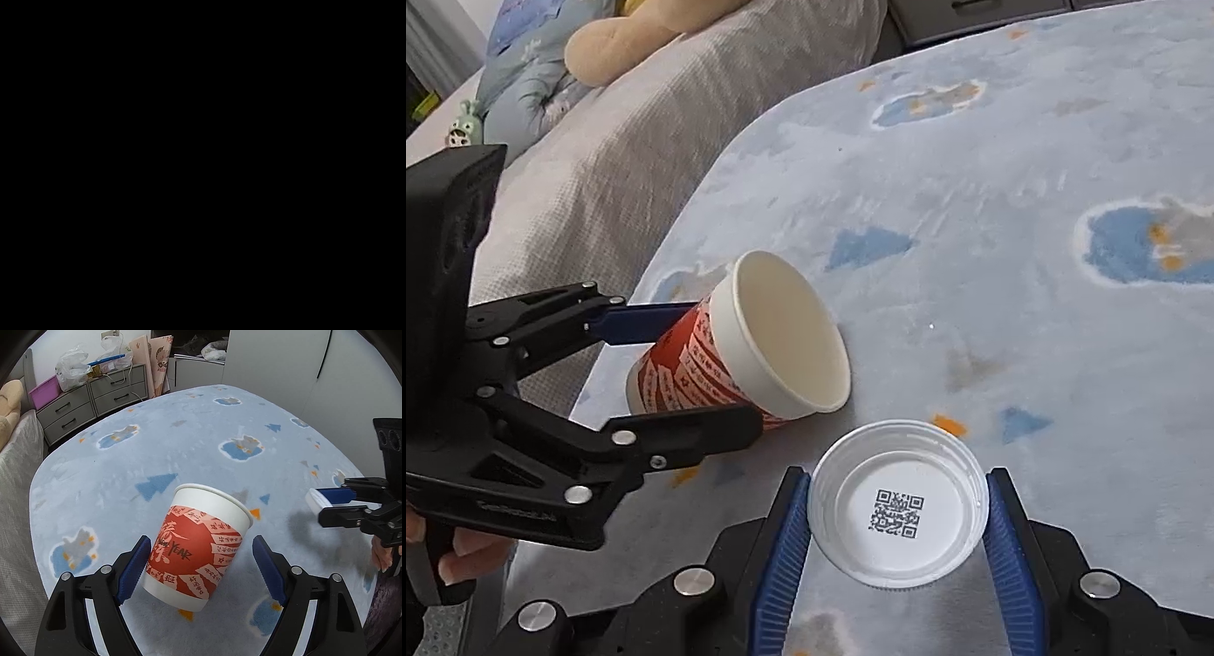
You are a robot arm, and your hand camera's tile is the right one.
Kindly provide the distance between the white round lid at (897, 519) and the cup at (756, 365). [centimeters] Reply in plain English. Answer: The white round lid at (897, 519) and the cup at (756, 365) sit about 8.3 cm from each other.
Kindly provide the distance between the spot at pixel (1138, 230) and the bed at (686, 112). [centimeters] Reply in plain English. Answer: The spot at pixel (1138, 230) and the bed at (686, 112) sit about 71.7 cm from each other.
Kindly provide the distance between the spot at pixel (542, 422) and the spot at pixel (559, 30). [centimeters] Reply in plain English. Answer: The spot at pixel (542, 422) and the spot at pixel (559, 30) sit about 161.3 cm from each other.
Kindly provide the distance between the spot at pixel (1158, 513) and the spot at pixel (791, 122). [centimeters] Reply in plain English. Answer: The spot at pixel (1158, 513) and the spot at pixel (791, 122) sit about 43.0 cm from each other.
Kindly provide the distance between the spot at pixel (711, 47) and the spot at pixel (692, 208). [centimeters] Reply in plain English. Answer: The spot at pixel (711, 47) and the spot at pixel (692, 208) sit about 52.1 cm from each other.
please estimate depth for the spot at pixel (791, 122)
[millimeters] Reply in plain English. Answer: Seen from the camera, the spot at pixel (791, 122) lies at a depth of 462 mm.
